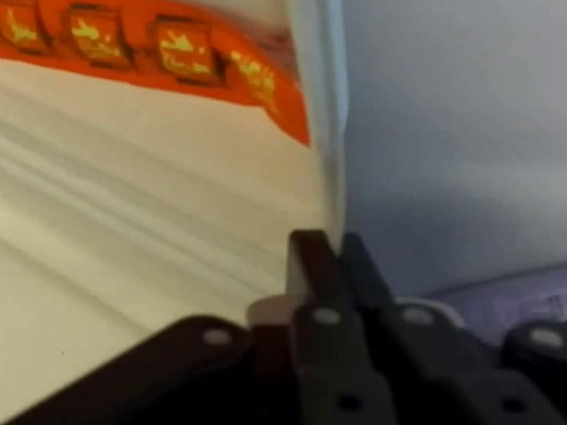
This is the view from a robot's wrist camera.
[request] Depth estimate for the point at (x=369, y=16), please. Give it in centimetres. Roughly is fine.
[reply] 24
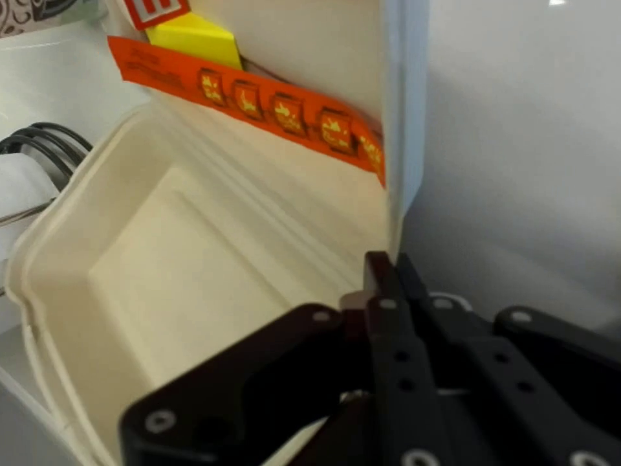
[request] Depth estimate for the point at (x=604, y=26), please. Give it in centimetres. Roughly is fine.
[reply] 19
